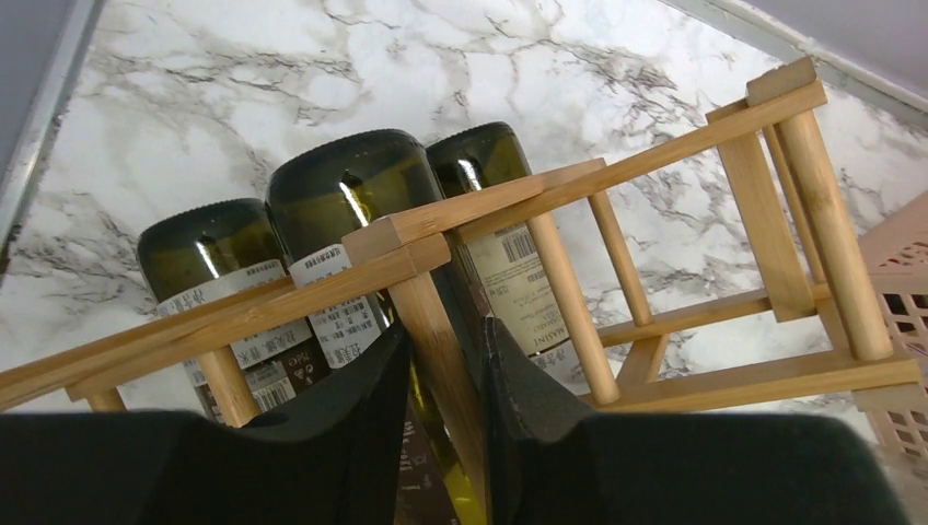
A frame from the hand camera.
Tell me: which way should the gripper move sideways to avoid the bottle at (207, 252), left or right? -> Right
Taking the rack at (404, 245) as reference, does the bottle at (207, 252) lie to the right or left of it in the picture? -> Left
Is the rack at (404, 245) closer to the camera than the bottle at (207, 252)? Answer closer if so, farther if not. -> Closer
